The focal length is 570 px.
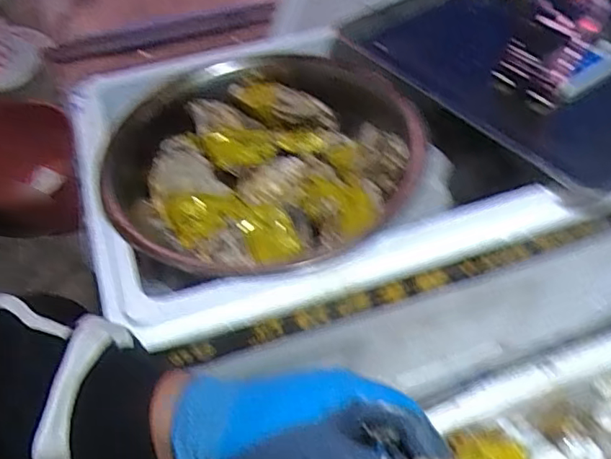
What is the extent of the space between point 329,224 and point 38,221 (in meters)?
0.931

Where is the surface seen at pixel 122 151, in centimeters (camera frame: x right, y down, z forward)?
(-20.7, -8.8, 64.3)

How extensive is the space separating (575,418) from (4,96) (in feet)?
3.777

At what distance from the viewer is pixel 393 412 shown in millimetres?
354

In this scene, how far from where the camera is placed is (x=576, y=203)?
522mm

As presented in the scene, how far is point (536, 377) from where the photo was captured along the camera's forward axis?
71.2 cm

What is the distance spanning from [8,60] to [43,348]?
104.0 centimetres

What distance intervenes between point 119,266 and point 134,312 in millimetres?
66

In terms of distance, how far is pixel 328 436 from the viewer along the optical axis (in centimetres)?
33.5

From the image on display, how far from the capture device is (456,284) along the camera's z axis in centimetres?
53.3

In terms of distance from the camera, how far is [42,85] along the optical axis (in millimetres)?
1258

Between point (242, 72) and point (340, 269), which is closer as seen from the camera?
point (340, 269)

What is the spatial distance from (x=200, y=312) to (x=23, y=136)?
0.906 meters

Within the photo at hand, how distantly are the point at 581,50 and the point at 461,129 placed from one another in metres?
0.160

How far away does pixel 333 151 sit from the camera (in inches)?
25.03

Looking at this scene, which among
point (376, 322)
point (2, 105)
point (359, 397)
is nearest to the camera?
point (359, 397)

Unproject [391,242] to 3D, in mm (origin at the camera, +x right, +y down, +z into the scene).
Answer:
(74, 11, 491)

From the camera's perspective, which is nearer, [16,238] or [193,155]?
[193,155]

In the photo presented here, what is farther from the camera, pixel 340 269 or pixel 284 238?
pixel 284 238

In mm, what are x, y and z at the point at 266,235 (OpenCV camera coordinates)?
(-37, 6, 541)

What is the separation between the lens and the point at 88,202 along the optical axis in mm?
560

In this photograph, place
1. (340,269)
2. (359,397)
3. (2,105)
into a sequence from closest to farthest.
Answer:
(359,397), (340,269), (2,105)

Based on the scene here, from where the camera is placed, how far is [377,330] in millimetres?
534
